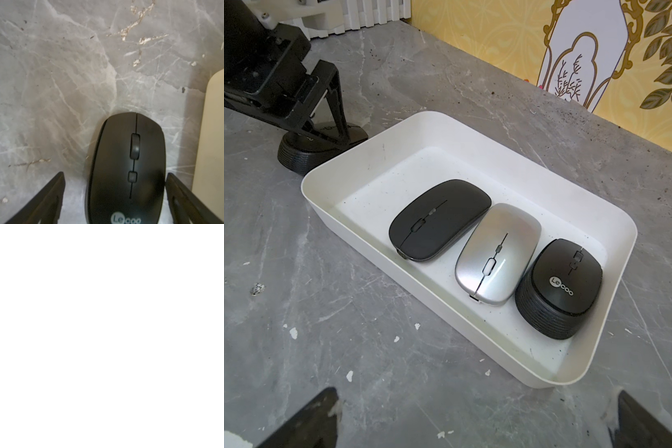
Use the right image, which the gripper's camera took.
Using the gripper's own axes, the move from the fingertips to the box near <312, 185> is 14.4 cm to the left, 1.9 cm up and 19.0 cm forward.
Projected onto the approach axis, the distance from the fingertips to the flat black mouse near <439, 219> comes to 18.8 cm.
I need to move sideways to line up with the flat black mouse near <439, 219>, and the move is 2.6 cm to the left.
